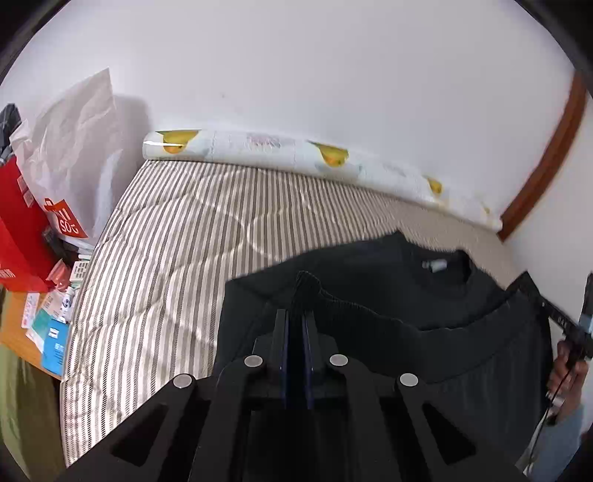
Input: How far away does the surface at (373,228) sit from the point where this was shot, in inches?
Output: Around 12 in.
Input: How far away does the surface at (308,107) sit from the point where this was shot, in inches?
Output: Around 12 in.
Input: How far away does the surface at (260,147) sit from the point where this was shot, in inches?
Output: Around 12 in.
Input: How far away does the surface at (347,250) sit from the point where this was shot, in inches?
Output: Around 9 in.
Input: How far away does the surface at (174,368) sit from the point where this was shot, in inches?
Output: Around 6 in.
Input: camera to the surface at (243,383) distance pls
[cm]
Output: It's 6 cm away.
